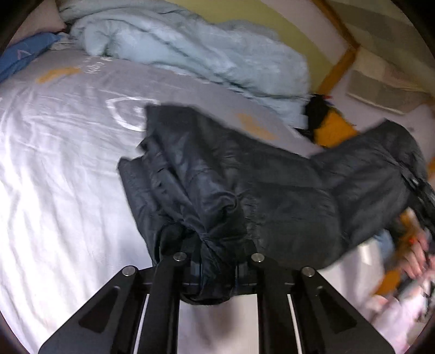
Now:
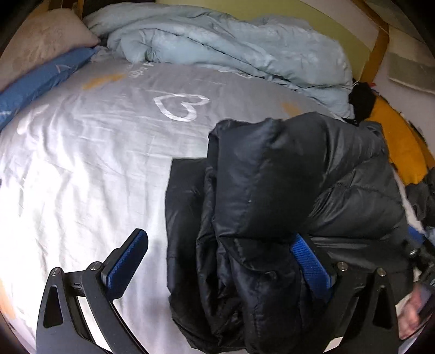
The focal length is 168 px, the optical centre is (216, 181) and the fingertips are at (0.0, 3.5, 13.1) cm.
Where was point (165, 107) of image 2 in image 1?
[118, 112]
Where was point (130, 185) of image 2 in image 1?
[84, 209]
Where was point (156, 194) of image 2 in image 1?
[112, 220]
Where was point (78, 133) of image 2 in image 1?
[26, 139]
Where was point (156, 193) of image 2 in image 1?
[112, 219]
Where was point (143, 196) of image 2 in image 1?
[99, 223]
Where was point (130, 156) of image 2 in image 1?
[81, 173]
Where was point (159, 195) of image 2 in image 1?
[115, 222]
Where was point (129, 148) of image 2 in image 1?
[79, 163]
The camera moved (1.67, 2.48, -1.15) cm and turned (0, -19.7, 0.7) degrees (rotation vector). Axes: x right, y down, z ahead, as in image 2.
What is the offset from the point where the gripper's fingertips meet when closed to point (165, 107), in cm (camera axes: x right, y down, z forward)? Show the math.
Same point in image 1: (118, 112)
Lens distortion: too large to triangulate
Depth by eye ≈ 28.9 cm
Right of the camera ≈ -9.7 cm
Down from the camera ≈ -14.1 cm
Offset = (right, down, depth) − fingertips = (-9.7, -14.1, 28.9) − (0.0, 3.5, 13.1) = (-9.7, -17.6, 15.8) cm
Would the fingertips close on that exact spot? no
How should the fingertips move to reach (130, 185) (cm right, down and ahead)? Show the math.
Same point in image 1: (84, 209)
Lens distortion: too large to triangulate
Depth by eye ≈ 16.6 cm
Right of the camera ≈ -9.3 cm
Down from the camera ≈ 0.5 cm
Offset = (right, down, depth) − fingertips = (-9.3, 0.5, 16.6) − (0.0, 3.5, 13.1) = (-9.3, -3.0, 3.5) cm
Would the fingertips close on that exact spot? no
